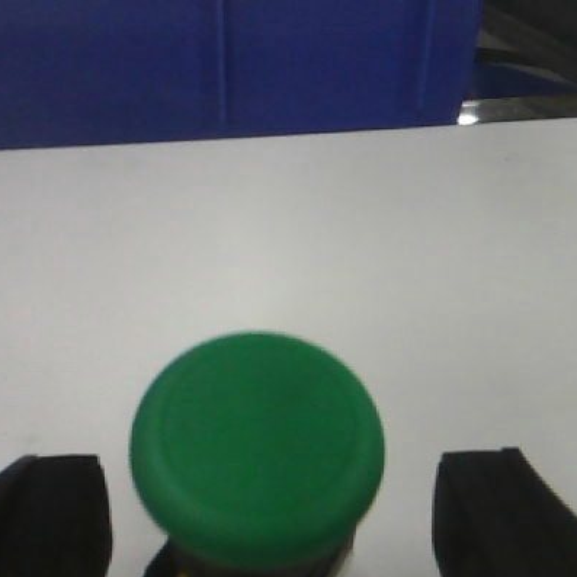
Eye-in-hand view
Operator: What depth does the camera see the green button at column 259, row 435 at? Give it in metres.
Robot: Approximately 0.110 metres.
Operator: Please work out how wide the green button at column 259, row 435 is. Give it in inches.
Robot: Roughly 1.5 inches.
